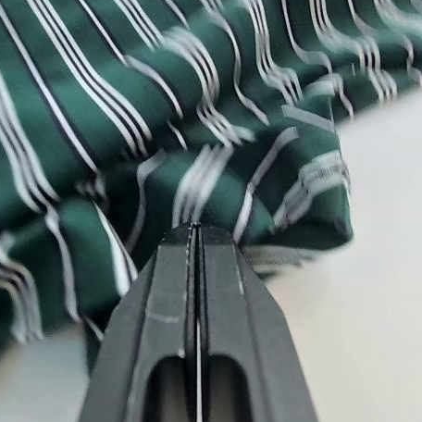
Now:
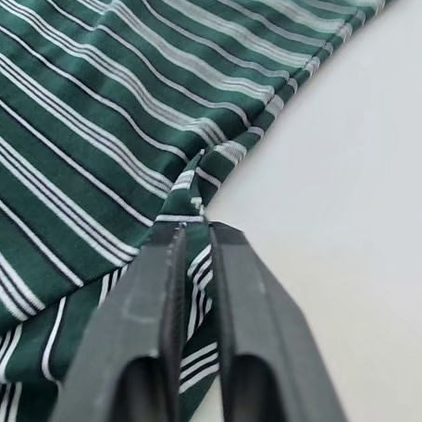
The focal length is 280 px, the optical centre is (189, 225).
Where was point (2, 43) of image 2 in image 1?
out of view
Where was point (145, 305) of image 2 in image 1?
on the gripper
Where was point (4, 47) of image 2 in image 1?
out of view
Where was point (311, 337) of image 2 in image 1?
on the gripper
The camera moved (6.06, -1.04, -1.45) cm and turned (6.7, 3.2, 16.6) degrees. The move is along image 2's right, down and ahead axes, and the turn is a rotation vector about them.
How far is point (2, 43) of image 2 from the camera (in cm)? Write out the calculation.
Same point in image 1: out of view, so can't triangulate
Depth ~ 18.2 cm
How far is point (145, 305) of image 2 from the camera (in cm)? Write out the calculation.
Same point in image 1: it moves with the camera, so can't triangulate
Depth ~ 6.0 cm
